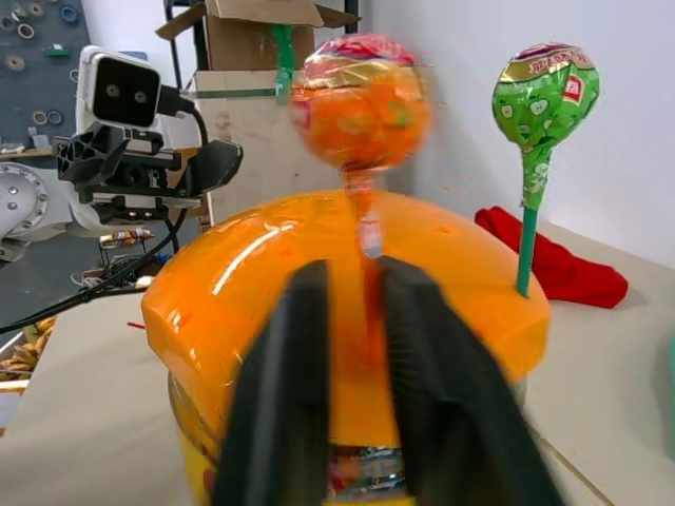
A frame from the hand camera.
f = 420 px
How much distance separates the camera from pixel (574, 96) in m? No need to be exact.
0.12
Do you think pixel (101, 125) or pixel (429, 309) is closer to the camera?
pixel (429, 309)
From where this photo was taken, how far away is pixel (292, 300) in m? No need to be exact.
0.08
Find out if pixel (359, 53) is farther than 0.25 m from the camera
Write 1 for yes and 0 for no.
0
